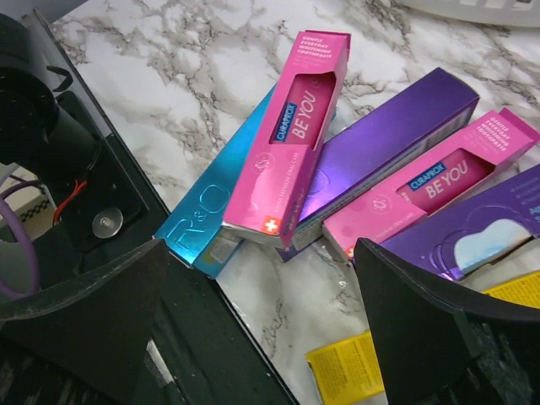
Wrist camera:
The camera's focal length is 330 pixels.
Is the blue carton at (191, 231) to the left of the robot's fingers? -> yep
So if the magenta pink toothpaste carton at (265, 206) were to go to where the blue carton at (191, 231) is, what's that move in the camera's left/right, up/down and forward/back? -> 2.1 inches to the left, then 0.7 inches down, then 1.6 inches forward
